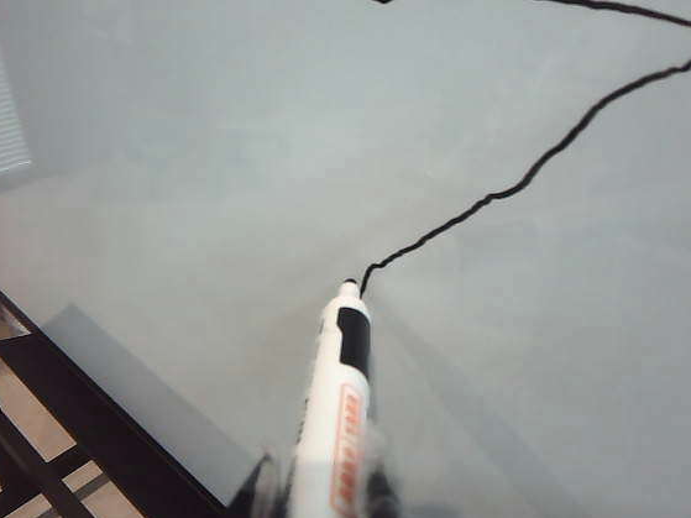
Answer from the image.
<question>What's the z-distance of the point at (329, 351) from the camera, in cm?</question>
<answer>Approximately 13.1 centimeters.</answer>
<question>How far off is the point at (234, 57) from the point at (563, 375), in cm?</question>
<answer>Approximately 14.3 centimeters.</answer>
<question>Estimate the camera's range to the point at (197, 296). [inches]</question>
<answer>Approximately 10.9 inches.</answer>
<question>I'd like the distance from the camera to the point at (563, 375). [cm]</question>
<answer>Approximately 14.8 centimeters.</answer>
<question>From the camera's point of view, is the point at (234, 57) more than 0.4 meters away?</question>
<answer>No.</answer>
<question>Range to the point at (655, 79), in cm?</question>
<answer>Approximately 10.7 centimeters.</answer>
